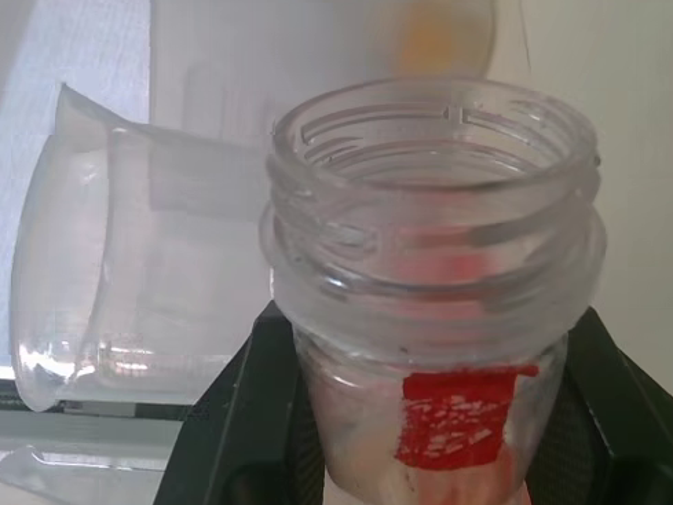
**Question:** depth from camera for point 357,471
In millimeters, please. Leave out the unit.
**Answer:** 70

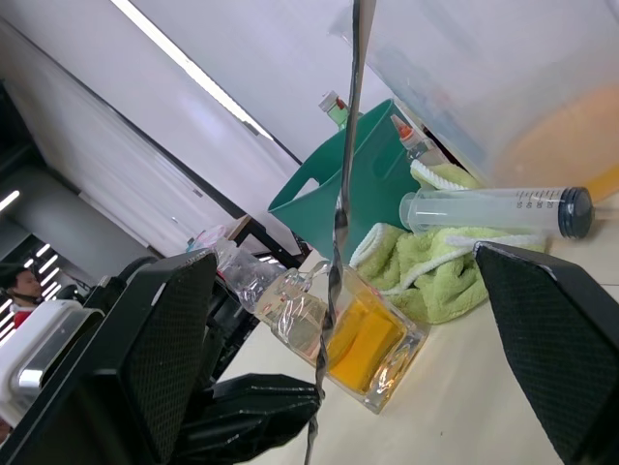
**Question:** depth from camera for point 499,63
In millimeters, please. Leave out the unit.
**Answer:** 285

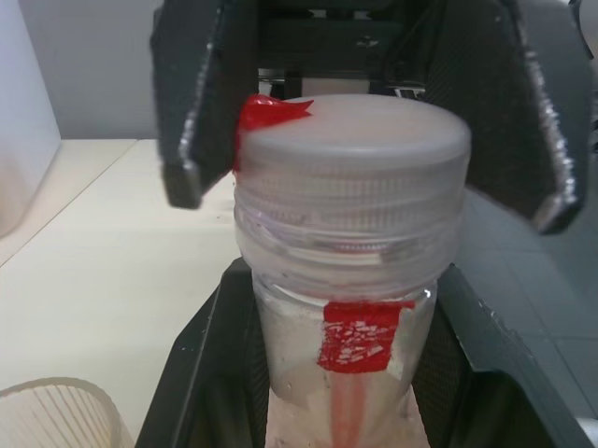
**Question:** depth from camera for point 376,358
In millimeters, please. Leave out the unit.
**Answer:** 58

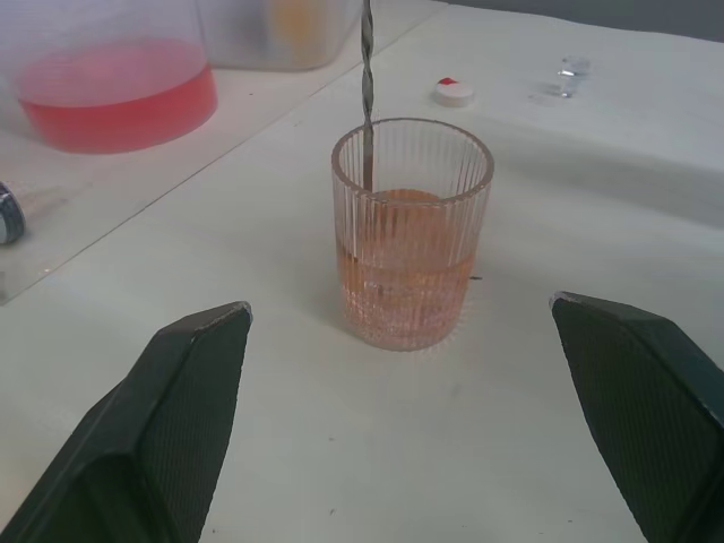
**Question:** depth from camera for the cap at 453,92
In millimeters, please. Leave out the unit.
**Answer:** 424

